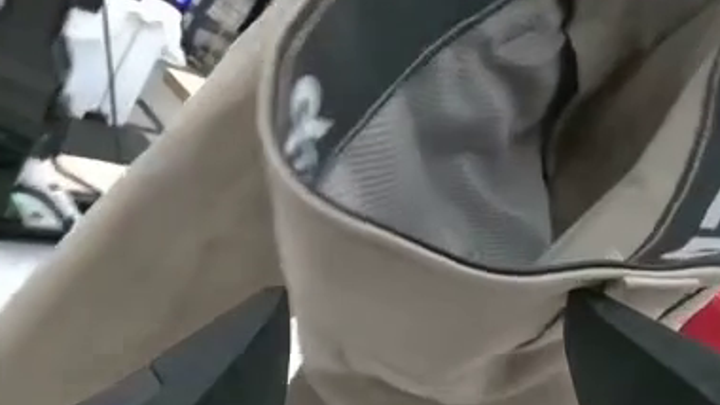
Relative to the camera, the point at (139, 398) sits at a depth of 0.06 m.
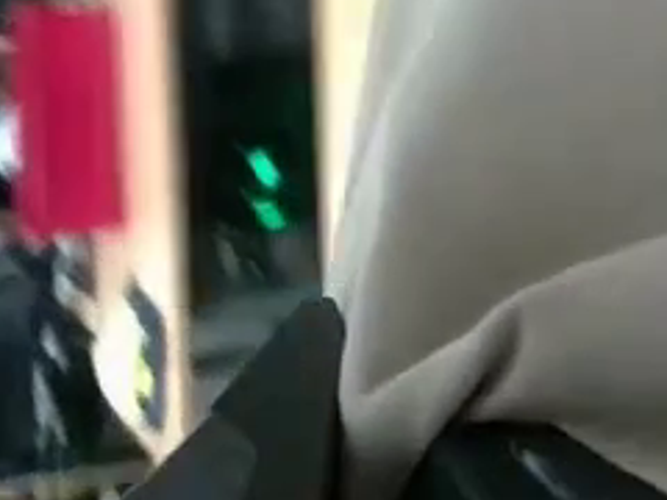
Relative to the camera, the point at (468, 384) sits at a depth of 0.08 m.
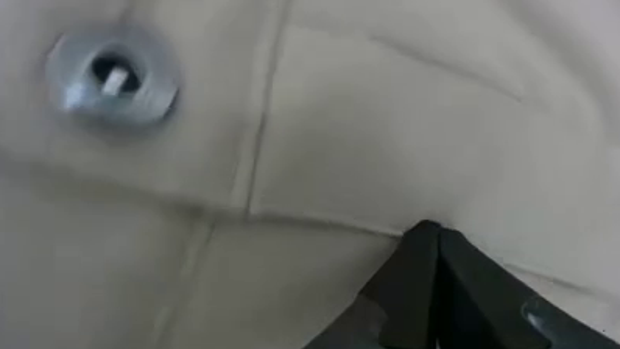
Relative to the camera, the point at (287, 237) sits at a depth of 0.11 m.
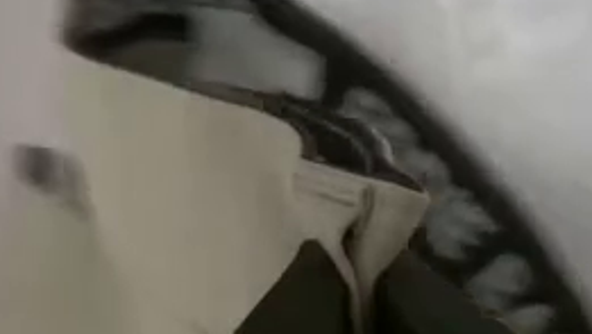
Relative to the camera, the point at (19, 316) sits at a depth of 0.39 m.
